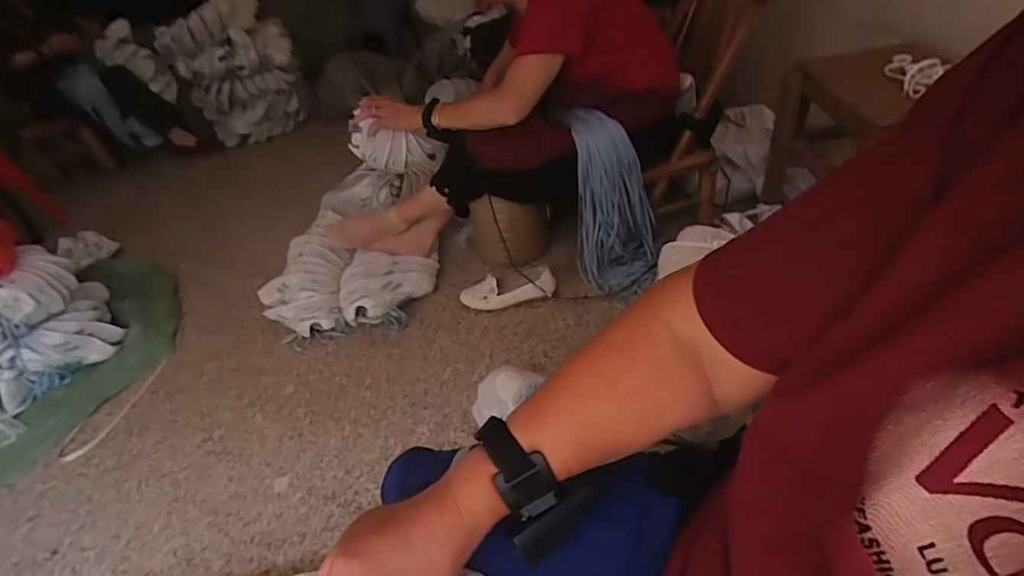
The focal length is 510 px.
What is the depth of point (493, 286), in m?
1.24
